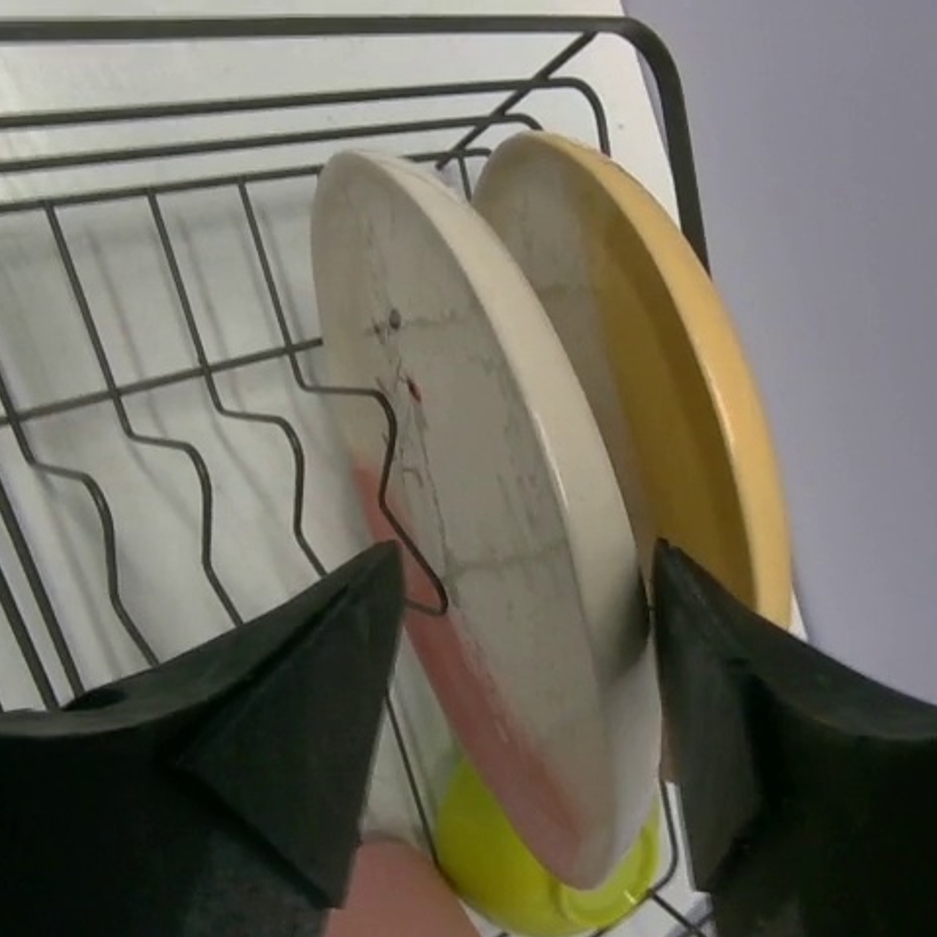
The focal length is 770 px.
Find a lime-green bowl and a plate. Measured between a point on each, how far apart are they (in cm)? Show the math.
Lime-green bowl: pixel (490, 869), depth: about 32.3 cm
Plate: pixel (560, 640), depth: about 16.2 cm
Difference across the image: about 13.7 cm
Depth difference = 32.3 - 16.2 = 16.1 cm
Distance = sqrt(difference across the image^2 + depth difference^2) = sqrt(13.7^2 + 16.1^2) = 21.1 cm
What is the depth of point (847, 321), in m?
0.37
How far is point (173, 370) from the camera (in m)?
0.28
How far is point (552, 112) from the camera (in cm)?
36.0
